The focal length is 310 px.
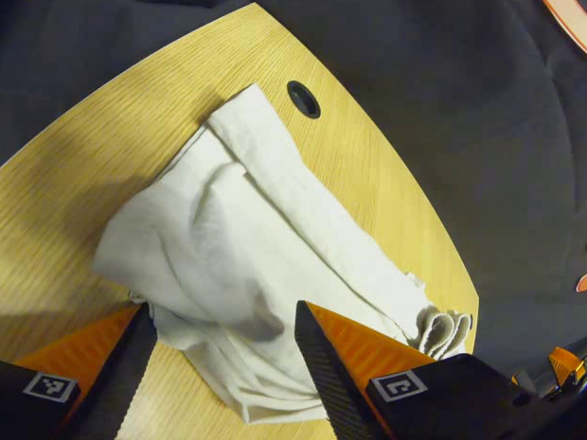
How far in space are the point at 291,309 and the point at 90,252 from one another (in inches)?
5.29

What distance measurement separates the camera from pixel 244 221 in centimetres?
19.5

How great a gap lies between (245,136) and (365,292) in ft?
0.67

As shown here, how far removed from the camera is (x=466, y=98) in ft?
1.25

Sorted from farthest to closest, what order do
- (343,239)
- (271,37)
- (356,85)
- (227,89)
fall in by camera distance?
(356,85), (271,37), (343,239), (227,89)

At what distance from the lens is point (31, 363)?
2.43 inches

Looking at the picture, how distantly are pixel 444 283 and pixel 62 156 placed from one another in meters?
0.64

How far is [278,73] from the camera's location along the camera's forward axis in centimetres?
31.7

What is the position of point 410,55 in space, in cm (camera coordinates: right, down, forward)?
(19.0, -26.0, 36.5)

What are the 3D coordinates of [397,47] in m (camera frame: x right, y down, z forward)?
(0.170, -0.273, 0.362)

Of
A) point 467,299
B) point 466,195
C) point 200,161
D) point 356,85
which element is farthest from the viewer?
point 467,299

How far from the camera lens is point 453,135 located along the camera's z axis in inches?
17.75

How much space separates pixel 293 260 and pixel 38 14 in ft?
1.38

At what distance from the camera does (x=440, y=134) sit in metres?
0.46

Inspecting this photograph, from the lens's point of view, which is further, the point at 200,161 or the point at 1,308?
the point at 200,161

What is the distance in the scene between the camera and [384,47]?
370 millimetres

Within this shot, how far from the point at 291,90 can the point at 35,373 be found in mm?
360

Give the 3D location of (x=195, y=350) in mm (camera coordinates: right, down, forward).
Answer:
(-47, 81, 143)

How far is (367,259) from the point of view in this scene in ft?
1.01

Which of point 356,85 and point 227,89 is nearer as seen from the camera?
point 227,89

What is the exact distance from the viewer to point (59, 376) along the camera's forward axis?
0.06m

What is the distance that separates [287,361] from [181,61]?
0.873ft

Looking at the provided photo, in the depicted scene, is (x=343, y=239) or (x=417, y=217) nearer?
(x=343, y=239)
